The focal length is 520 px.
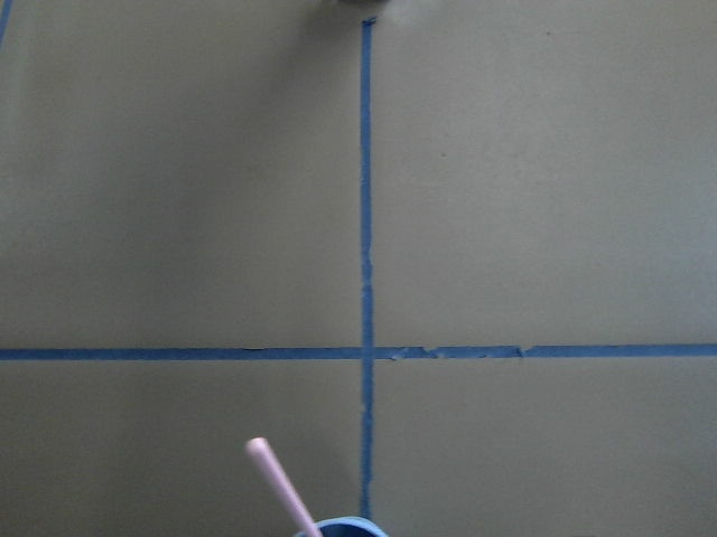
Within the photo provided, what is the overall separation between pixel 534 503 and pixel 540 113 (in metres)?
0.348

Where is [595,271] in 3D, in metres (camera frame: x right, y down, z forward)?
(0.204, 0.004, 0.449)

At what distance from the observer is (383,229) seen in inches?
18.47

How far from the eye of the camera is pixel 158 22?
55.4 centimetres

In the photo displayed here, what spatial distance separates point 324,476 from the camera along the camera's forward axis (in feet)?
1.335

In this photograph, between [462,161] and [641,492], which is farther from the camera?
[462,161]

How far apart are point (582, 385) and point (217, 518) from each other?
307 millimetres

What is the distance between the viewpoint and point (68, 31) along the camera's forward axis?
1.821ft

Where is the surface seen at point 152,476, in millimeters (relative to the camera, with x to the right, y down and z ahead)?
(-165, 167, 412)

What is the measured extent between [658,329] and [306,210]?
31.9cm

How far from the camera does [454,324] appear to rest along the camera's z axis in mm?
439

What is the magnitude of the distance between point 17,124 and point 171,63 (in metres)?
0.166

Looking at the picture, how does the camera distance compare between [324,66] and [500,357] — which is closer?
[500,357]

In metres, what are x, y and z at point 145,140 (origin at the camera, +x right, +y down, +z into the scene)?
(-0.211, -0.124, 0.509)

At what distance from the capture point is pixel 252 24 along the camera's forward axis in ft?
1.796

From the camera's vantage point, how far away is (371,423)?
1.371 feet

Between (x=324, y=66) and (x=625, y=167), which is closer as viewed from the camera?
(x=625, y=167)

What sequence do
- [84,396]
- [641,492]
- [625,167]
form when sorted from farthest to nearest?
1. [625,167]
2. [84,396]
3. [641,492]

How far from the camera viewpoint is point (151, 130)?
51.2 centimetres

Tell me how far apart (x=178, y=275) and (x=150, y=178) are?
0.105 m

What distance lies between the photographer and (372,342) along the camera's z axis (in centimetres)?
43.8

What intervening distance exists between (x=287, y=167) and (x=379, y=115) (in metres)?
0.103

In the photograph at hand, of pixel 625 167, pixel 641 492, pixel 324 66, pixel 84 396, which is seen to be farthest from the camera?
pixel 324 66
